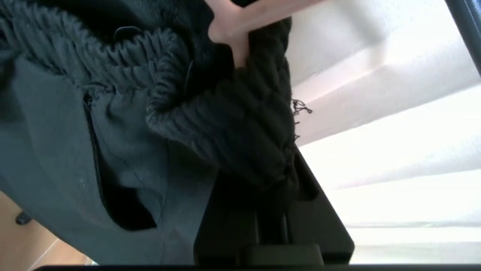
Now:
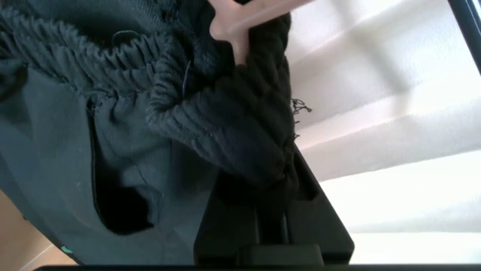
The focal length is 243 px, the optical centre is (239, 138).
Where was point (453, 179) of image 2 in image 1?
[435, 125]
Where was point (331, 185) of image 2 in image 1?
[317, 146]
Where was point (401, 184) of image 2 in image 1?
[385, 136]
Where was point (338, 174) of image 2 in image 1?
[323, 134]
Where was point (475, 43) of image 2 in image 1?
out of view
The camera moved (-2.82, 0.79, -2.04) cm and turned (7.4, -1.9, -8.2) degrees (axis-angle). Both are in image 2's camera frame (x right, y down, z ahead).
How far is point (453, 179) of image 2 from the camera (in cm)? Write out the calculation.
In image 1: (435, 125)
Lens distortion: small
Without the rotation = (435, 125) rotated by (-7.4, 1.9, 8.2) degrees = (448, 186)
Disparity in y = 186 − 179 = 7 px, too small to triangulate
Estimated depth ≈ 44.6 cm
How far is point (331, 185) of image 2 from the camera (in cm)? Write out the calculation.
In image 1: (317, 146)
Lens distortion: small
Without the rotation = (317, 146) rotated by (-7.4, 1.9, 8.2) degrees = (323, 190)
Disparity in x = 323 − 331 = -8 px, too small to triangulate
Estimated depth ≈ 61.1 cm
